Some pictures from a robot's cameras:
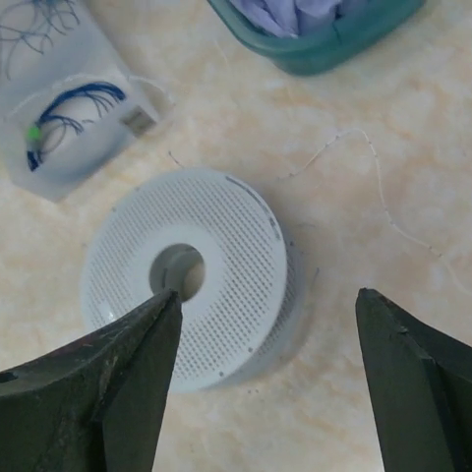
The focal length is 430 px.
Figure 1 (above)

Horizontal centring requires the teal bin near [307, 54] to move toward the left.
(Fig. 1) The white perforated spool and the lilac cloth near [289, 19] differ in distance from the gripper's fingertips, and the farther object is the lilac cloth.
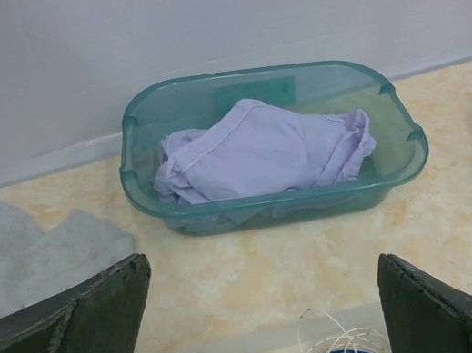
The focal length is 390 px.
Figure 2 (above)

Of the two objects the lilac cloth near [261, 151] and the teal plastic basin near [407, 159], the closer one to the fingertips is the lilac cloth.
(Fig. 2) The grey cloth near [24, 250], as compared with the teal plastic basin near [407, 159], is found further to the left in the image.
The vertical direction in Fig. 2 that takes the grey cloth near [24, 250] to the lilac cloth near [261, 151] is up.
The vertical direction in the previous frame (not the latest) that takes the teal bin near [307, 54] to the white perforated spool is down.
